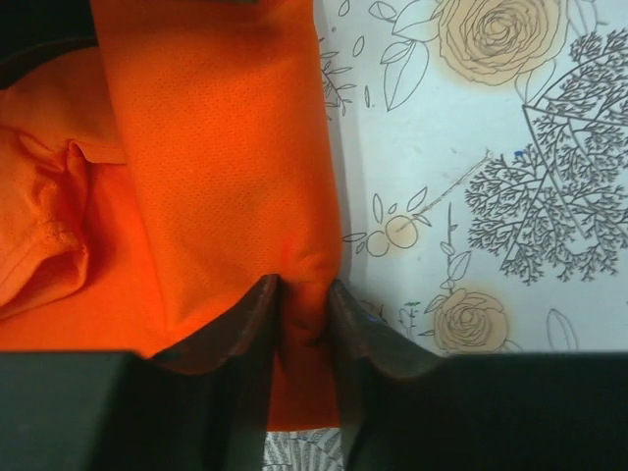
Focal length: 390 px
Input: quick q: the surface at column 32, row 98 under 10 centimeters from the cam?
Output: Nope
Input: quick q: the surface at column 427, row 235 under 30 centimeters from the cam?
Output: Yep
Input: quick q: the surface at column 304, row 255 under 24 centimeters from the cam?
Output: Yep
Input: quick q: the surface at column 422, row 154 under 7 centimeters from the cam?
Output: Nope
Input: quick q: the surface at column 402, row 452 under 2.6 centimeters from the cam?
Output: Nope
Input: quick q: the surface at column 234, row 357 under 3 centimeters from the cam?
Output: Nope
